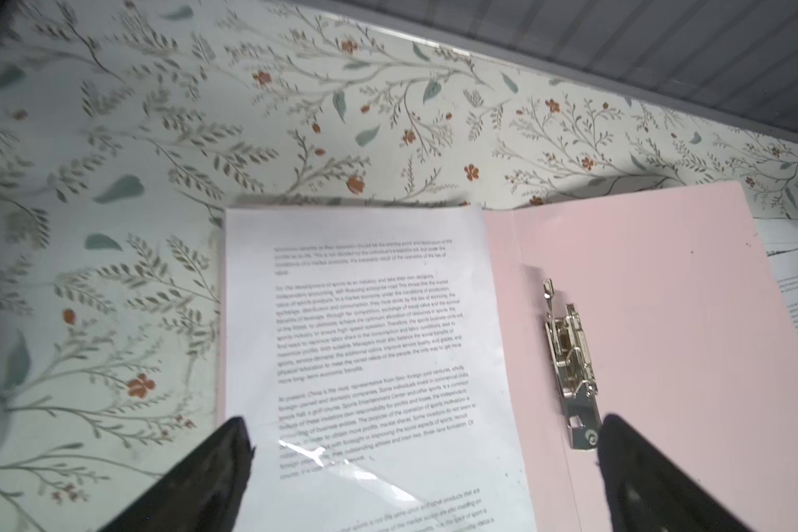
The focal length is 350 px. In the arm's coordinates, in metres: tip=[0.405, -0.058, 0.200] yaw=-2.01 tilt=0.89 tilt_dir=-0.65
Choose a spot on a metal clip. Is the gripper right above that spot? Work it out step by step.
Metal clip: pixel (566, 337)
Going straight down, the gripper lands at: (356, 410)
Error right in the image ≈ 0.180 m
Error up in the image ≈ 0.052 m
Image right, in the arm's axes = (cos(yaw), sin(yaw)) = (cos(-2.01), sin(-2.01)) = (-0.425, -0.905)
Image up, in the arm's axes = (-sin(yaw), cos(yaw)) = (0.905, -0.425)
Move = error right × image right + error up × image up = 0.180 × (-0.425, -0.905) + 0.052 × (0.905, -0.425) = (-0.029, -0.185) m
Goal = tip + move = (0.405, -0.058) + (-0.029, -0.185) = (0.376, -0.243) m
Distance to move = √((-0.029)² + (-0.185)²) = 0.187 m
Lined up (within 0.02 m)? 0.187 ≥ 0.02, so no
